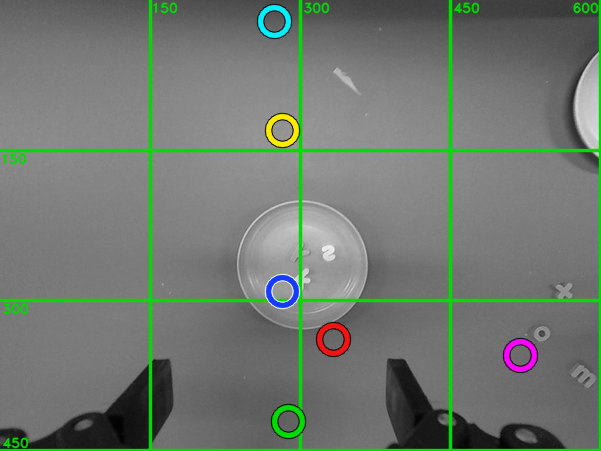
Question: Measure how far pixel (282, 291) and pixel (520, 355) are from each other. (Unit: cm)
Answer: ~39.3 cm

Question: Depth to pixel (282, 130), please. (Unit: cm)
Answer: ~55.5 cm

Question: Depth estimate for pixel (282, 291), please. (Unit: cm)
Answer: ~56.9 cm

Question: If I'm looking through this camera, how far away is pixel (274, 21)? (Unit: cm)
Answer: ~54.0 cm

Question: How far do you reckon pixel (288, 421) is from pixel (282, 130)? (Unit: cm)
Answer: ~47.1 cm

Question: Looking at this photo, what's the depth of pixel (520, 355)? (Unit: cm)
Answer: ~57.5 cm

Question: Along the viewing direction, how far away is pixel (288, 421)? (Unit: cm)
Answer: ~59.9 cm

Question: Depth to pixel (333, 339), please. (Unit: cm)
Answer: ~58.3 cm

